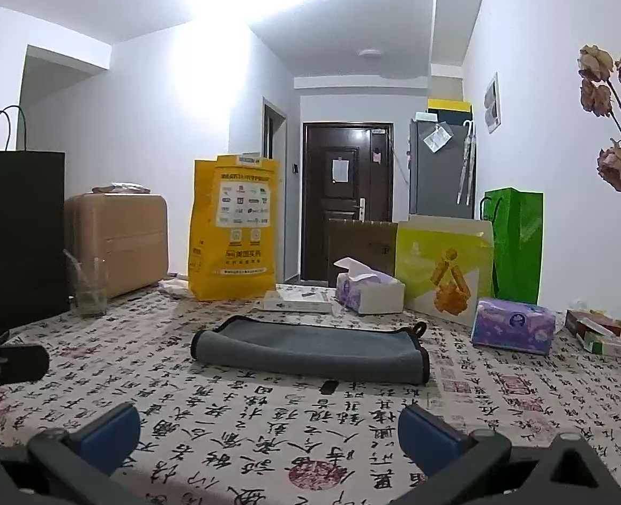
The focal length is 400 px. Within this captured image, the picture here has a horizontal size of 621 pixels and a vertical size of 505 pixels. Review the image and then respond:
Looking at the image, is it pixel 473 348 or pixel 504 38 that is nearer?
pixel 473 348

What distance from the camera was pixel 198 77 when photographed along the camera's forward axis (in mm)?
3122

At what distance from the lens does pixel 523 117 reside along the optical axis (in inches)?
67.60

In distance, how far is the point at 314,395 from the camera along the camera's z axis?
40.8cm

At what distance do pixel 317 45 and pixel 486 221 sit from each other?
150.16 inches

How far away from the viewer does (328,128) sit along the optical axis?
16.912 ft

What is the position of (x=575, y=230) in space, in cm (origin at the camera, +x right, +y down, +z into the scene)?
(90.4, -11.2, 114.5)

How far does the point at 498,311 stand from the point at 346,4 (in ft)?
10.581

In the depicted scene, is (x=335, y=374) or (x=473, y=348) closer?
(x=335, y=374)

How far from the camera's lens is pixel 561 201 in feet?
4.180

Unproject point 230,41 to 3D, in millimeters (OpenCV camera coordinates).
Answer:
(-629, -1845, 3052)

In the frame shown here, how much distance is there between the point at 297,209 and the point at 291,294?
14.551 feet

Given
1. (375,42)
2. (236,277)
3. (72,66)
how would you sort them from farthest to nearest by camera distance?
1. (375,42)
2. (72,66)
3. (236,277)

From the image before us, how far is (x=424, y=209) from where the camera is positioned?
10.920ft

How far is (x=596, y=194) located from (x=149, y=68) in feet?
11.625

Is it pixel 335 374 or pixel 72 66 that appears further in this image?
pixel 72 66

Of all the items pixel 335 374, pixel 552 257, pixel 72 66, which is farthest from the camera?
pixel 72 66

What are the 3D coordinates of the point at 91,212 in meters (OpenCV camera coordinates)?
(-0.441, -0.096, 0.725)

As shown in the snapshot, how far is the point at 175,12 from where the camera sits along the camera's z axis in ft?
9.525

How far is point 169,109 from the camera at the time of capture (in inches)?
125.32

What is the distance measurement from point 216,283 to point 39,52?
3.253 metres

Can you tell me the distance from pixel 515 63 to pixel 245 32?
251.5 centimetres

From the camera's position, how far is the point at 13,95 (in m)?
2.265
